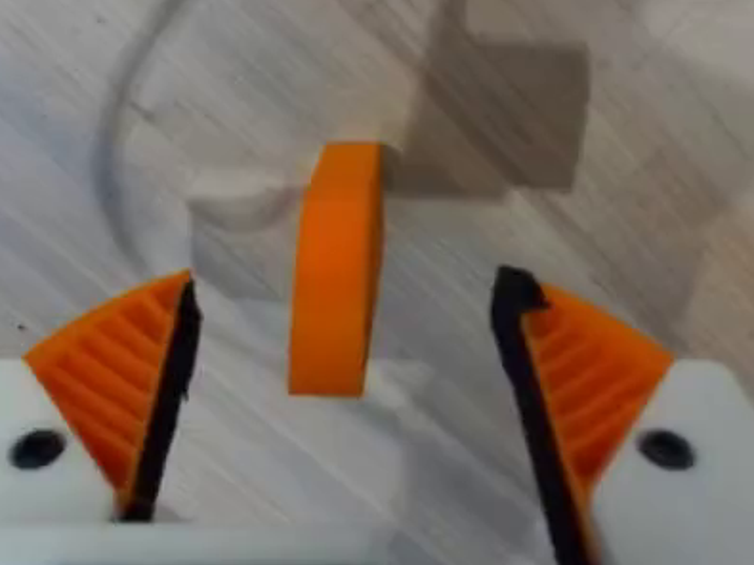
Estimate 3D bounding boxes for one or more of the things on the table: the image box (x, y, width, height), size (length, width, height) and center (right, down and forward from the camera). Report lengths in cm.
1. orange block: [288, 143, 96, 254]; [4.0, 2.1, 8.8]; [-0.9, -1.1, 20.6] cm

